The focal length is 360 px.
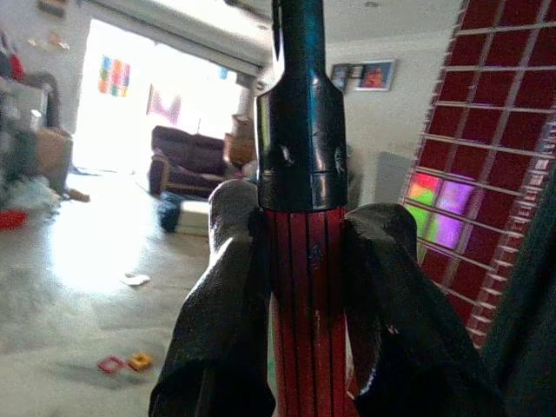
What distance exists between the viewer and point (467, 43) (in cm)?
48.5

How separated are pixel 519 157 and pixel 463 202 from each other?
0.288 feet

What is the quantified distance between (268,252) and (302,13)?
54mm

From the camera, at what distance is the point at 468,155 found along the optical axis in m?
0.49

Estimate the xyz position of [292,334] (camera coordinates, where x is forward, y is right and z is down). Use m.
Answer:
(0.093, 0.003, 0.033)

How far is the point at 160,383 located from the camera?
59 mm

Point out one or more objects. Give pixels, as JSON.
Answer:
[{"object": "dark sofa", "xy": [187, 156]}]

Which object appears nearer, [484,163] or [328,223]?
[328,223]

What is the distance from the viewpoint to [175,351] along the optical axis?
2.38 inches

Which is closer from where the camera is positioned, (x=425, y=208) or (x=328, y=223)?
(x=328, y=223)

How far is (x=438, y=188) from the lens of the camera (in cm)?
51.8

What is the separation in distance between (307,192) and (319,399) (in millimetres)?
59

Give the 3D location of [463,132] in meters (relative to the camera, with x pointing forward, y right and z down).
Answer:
(0.490, 0.255, -0.107)

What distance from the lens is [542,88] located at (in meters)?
0.42

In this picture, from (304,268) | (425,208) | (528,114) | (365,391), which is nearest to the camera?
(365,391)

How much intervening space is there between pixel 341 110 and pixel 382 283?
42 mm

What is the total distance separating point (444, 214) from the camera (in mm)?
512

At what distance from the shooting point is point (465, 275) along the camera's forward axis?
1.634 ft
